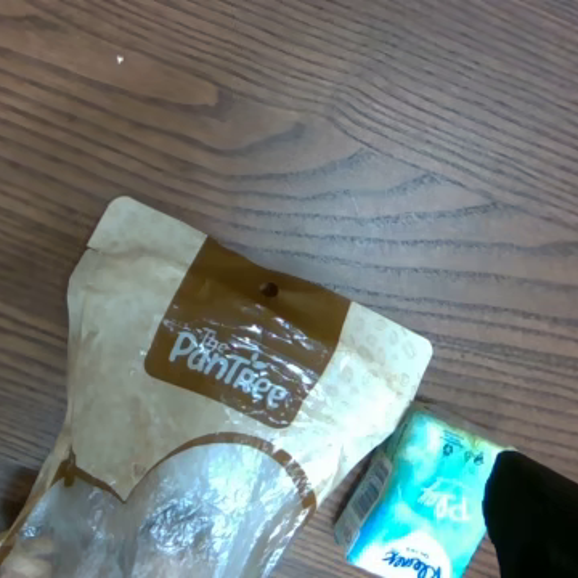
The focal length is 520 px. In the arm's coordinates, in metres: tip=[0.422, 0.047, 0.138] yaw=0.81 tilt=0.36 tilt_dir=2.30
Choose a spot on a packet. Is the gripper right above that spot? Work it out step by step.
Packet: pixel (243, 378)
Where the gripper would land: (222, 343)
Offset right in the image ≈ 0.009 m
Offset up in the image ≈ -0.015 m
Image right, in the arm's axes = (cos(yaw), sin(yaw)) = (cos(0.81), sin(0.81)) = (0.689, 0.724)
Image up, in the arm's axes = (-sin(yaw), cos(yaw)) = (-0.724, 0.689)
Move = offset right × image right + offset up × image up = 0.009 × (0.689, 0.724) + (-0.015) × (-0.724, 0.689) = (0.017, -0.004) m
New position = tip + move = (0.422, 0.047) + (0.017, -0.004) = (0.439, 0.043) m
Length of the move = √(0.017² + (-0.004)²) = 0.017 m
Lined up (within 0.02 m)? 0.017 < 0.02, so yes
